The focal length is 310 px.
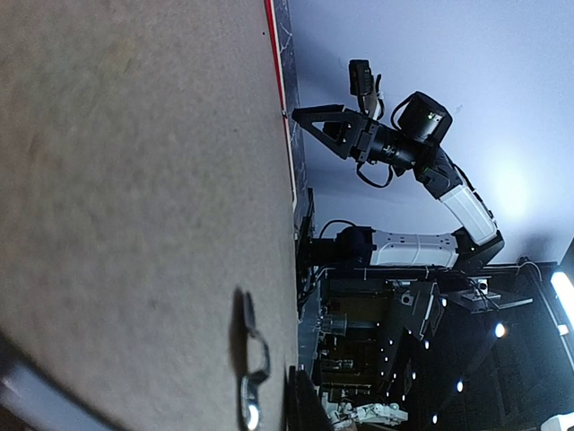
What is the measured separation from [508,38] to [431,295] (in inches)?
30.40

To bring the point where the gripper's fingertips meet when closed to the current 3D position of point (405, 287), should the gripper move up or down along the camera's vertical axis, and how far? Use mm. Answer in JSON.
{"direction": "down", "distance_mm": 184}

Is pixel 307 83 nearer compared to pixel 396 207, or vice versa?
pixel 307 83

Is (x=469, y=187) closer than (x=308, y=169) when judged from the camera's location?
Yes

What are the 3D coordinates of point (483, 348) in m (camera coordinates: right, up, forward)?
(2.941, -1.894, 3.467)

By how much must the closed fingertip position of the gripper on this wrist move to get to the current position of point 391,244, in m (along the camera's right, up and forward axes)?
(0.231, -0.004, 0.517)

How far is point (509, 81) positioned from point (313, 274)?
0.702m

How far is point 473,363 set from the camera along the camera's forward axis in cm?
356.9

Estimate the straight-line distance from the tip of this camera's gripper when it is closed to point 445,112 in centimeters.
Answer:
44.3

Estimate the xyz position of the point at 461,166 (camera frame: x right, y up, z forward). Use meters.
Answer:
(0.485, 0.133, 0.715)

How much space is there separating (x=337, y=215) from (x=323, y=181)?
0.349 ft

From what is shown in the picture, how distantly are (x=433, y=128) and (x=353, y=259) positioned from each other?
1.028 ft

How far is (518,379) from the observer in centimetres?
261.0

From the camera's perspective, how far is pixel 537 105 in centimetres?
57.3

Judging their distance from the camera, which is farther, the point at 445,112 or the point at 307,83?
the point at 307,83

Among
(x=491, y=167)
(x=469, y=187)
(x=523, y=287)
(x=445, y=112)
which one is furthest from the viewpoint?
(x=523, y=287)

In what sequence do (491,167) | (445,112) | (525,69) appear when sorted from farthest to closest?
(491,167) → (525,69) → (445,112)

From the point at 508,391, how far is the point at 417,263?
394.3 centimetres

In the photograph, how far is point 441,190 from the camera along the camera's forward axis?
45.9 centimetres

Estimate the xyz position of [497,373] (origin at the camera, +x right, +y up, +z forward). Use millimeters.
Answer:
(2882, -2073, 2986)

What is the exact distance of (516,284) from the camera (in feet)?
2.678

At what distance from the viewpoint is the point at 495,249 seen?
514mm

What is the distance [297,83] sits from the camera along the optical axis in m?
0.642

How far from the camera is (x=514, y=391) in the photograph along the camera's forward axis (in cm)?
258.7

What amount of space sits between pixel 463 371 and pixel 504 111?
4702 millimetres

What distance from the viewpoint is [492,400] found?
9.575 ft
